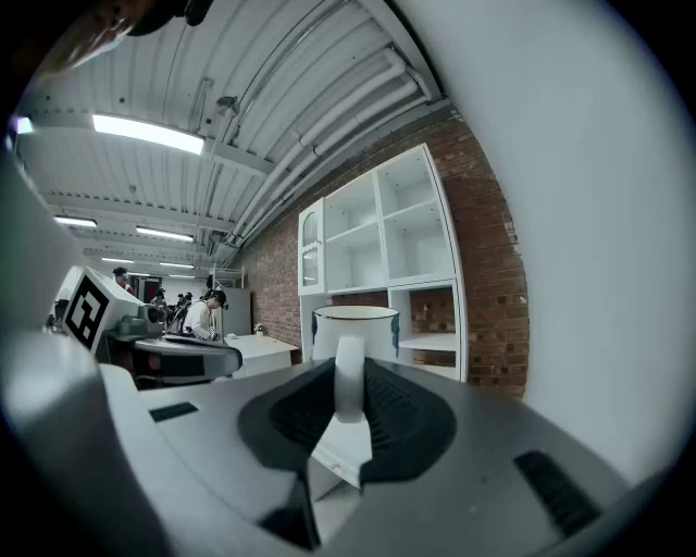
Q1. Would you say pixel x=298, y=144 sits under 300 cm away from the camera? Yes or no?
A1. Yes.

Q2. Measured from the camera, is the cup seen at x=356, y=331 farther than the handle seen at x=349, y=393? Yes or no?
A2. Yes.

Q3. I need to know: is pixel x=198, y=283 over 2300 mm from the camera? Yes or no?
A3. Yes.

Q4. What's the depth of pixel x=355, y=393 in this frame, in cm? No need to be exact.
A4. 9 cm.

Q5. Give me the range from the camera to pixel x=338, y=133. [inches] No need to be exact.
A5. 43 in.

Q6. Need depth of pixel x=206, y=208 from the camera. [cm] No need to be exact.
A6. 241 cm.

